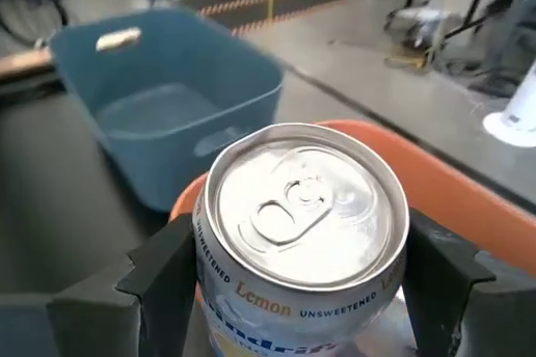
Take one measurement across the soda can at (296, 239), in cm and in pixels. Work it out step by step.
Real span ~ 5.3 cm
Opposite edges: (196, 239), (406, 239)
Apparent span = 406 - 196 = 210 px
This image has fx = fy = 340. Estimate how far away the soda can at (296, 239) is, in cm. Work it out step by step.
Depth = focal length * real span / apparent span = 340 * 5.3 / 210 = 8.6 cm
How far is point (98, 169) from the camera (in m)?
0.413
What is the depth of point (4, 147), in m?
0.443
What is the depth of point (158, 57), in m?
0.493
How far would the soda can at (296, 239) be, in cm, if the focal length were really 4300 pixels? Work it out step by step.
Depth = focal length * real span / apparent span = 4300 * 5.3 / 210 = 108.5 cm
